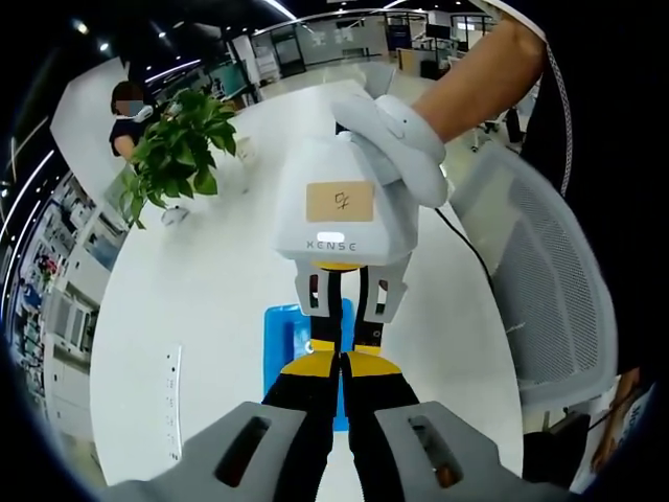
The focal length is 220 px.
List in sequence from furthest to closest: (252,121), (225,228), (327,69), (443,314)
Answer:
1. (327,69)
2. (252,121)
3. (225,228)
4. (443,314)

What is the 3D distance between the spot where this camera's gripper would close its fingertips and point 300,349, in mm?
211

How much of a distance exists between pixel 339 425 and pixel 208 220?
0.567 m

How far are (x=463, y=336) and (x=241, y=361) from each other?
34.2 centimetres

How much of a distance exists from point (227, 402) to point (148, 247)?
1.951 ft

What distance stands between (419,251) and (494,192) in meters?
0.185

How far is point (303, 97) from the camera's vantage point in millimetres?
1078

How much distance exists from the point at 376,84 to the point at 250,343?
1.163m

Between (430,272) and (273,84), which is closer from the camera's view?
(430,272)

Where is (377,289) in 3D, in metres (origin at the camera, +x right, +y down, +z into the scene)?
(0.027, 0.026, 0.154)

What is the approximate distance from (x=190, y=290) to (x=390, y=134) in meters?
0.495

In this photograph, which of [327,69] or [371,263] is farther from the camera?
[327,69]

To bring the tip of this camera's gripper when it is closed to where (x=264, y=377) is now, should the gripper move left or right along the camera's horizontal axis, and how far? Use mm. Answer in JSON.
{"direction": "left", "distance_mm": 97}

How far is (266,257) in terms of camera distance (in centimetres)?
41.2

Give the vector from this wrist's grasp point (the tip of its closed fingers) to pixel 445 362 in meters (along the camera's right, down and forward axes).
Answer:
(0.142, 0.093, 0.136)

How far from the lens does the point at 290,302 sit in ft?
1.147

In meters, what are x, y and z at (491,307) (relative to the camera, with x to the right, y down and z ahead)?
(0.237, 0.087, 0.278)

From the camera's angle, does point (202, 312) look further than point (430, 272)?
Yes

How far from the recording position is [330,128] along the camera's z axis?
0.706 m

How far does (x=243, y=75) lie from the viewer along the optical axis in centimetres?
113.2

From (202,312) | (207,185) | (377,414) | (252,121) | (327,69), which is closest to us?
(377,414)

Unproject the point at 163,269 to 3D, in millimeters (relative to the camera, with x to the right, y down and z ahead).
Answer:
(-478, 46, 459)

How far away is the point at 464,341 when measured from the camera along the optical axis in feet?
0.858

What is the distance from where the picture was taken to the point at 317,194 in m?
0.082

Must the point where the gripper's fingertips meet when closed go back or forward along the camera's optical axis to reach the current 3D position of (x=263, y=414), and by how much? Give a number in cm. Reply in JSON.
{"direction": "back", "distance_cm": 6.3}

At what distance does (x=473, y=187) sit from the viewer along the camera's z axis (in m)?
0.357

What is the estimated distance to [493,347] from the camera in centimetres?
24.3
